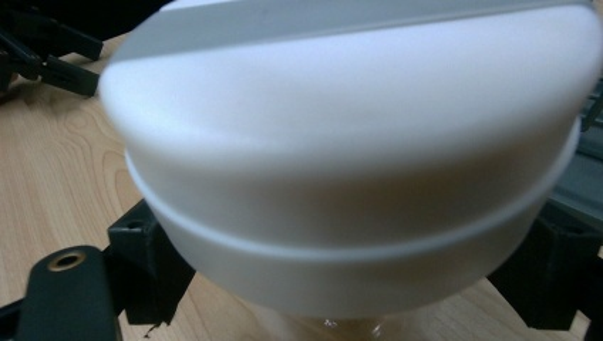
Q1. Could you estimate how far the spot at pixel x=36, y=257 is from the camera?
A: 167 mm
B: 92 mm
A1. A

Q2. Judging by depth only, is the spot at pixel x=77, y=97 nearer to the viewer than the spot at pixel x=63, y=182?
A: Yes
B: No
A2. B

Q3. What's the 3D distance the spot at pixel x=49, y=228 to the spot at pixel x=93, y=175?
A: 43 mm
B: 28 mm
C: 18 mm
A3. A

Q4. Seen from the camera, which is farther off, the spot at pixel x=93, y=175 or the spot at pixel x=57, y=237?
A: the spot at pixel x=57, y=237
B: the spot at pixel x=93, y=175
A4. B

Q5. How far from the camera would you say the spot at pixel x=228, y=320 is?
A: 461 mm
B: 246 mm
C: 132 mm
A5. C

